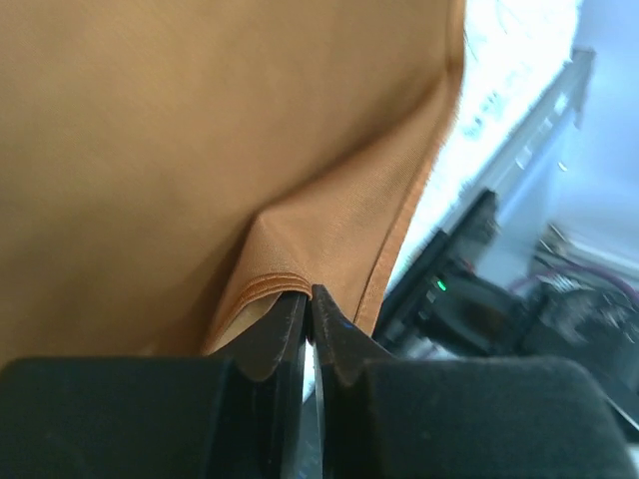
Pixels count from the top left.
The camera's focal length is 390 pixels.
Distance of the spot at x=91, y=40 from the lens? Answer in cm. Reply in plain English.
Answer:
Looks like 9.2 centimetres.
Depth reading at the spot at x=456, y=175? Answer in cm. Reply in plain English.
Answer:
27.0 centimetres or so.
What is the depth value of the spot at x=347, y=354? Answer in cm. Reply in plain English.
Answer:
It's 8.0 centimetres away.
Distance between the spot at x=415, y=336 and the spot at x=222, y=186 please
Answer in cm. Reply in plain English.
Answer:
Around 23.4 centimetres.
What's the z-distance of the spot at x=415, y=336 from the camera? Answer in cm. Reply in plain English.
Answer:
The camera is 31.5 centimetres from the spot at x=415, y=336.
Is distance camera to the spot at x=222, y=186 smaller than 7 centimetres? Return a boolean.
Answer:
false
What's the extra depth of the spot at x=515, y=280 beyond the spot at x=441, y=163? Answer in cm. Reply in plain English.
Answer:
29.7 centimetres, approximately.
